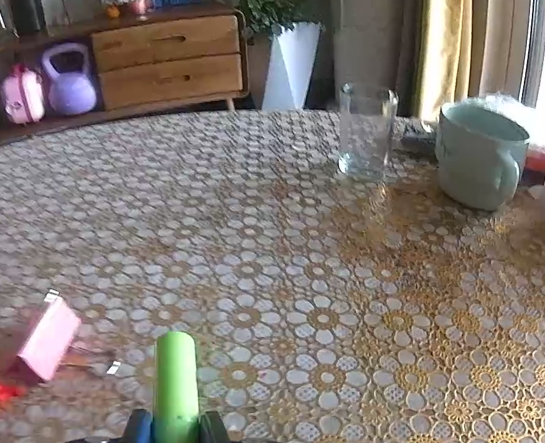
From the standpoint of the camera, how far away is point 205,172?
439mm

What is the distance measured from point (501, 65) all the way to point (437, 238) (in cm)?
147.3

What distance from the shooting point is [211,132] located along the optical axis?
522 millimetres

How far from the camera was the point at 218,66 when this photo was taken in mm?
1597

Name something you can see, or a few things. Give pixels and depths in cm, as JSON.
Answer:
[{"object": "green cylinder", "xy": [178, 436], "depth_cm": 11.4}]

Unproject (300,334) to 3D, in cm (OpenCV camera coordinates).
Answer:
(1.7, 6.6, 26.9)

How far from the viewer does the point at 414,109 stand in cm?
159.0

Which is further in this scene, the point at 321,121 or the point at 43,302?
the point at 321,121

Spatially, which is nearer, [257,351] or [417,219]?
[257,351]

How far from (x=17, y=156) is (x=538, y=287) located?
0.557m

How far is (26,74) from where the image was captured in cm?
142.9

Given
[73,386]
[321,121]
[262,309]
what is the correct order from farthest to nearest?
[321,121], [262,309], [73,386]

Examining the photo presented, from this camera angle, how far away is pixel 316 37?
1.701m

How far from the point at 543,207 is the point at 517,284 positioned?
0.416 ft

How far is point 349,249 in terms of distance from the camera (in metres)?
0.340

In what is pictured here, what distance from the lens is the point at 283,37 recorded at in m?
1.587

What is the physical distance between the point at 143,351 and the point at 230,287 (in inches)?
2.97

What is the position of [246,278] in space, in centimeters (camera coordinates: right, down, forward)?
(-1.8, 3.8, 31.0)
